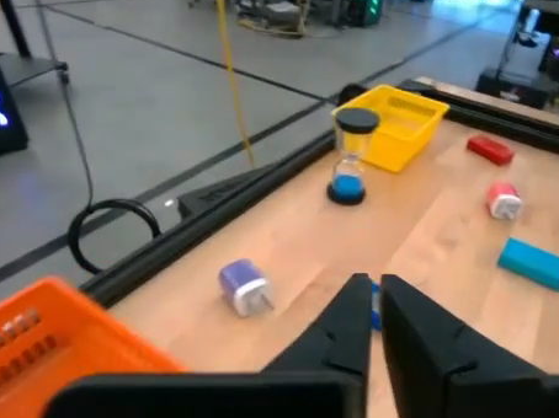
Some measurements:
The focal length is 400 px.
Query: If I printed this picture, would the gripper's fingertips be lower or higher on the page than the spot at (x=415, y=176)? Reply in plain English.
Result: The gripper's fingertips are lower in the picture.
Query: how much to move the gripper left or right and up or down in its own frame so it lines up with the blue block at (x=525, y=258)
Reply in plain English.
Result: To line the gripper up with the blue block at (x=525, y=258) in its own frame, it should move 17.3 cm to the right and 11.4 cm down.
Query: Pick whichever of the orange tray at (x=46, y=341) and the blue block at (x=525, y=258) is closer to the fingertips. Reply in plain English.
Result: I'd say the orange tray.
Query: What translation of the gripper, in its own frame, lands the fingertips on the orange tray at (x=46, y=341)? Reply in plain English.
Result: The gripper should go 20.7 cm to the left, 11.5 cm down and 12.6 cm forward.
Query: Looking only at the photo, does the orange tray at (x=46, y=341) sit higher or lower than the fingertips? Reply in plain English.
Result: In the photo, the orange tray at (x=46, y=341) appears lower than the fingertips.
